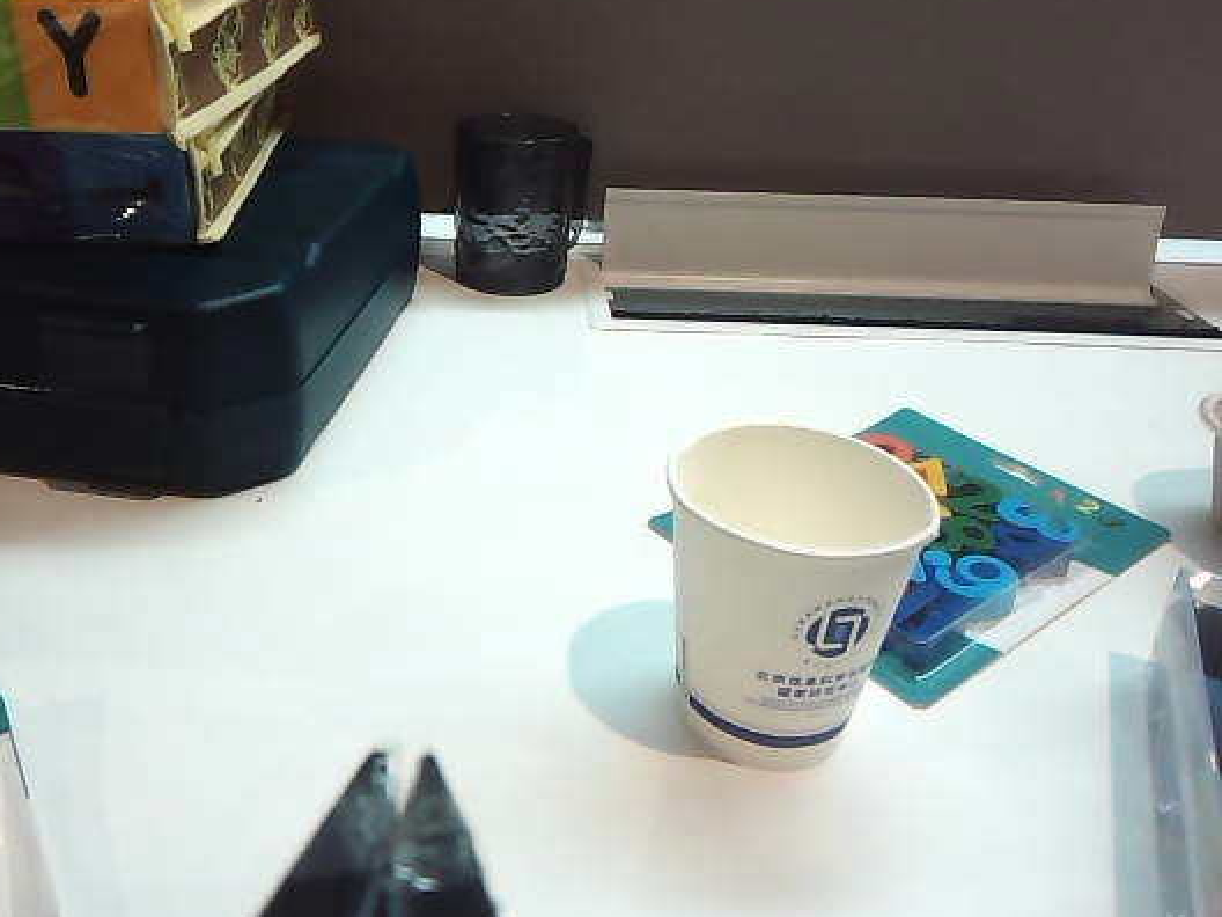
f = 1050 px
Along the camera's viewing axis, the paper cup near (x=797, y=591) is 28 cm out.
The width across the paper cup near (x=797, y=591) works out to 6 cm.
